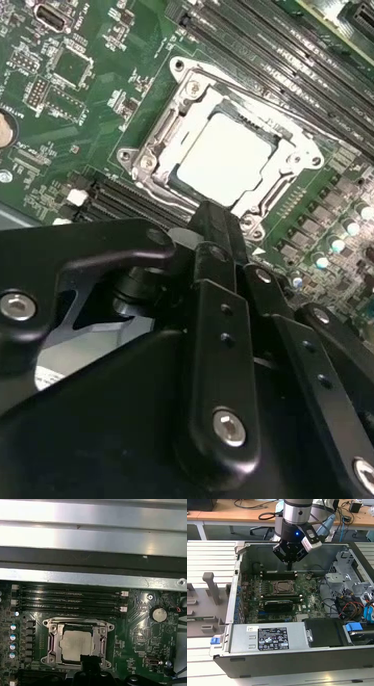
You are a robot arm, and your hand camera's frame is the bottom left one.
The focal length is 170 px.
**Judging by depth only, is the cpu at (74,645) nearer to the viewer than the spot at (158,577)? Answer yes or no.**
No

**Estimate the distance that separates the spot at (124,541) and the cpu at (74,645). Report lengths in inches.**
Measured point to point, the spot at (124,541) and the cpu at (74,645) are 6.9 in apart.

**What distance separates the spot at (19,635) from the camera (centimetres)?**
From where the picture was taken, the spot at (19,635) is about 24.3 cm away.

